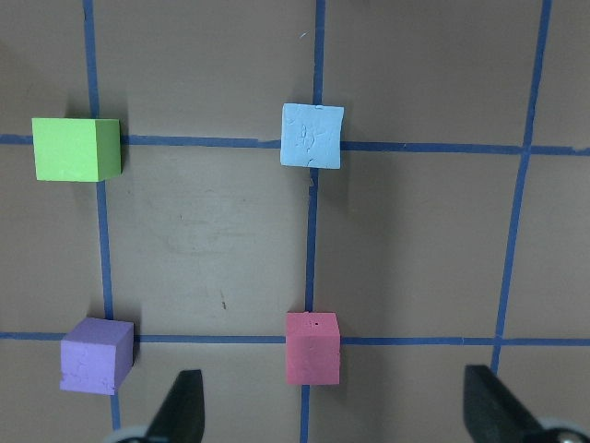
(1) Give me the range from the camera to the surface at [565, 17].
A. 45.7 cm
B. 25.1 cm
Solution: A
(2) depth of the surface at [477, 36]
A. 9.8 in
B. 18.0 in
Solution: B
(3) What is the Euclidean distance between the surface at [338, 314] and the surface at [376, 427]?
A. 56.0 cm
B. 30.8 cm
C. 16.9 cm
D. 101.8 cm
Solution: C
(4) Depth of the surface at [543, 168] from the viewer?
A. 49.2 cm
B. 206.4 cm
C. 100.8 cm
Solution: A
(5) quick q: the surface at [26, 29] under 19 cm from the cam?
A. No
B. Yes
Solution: A
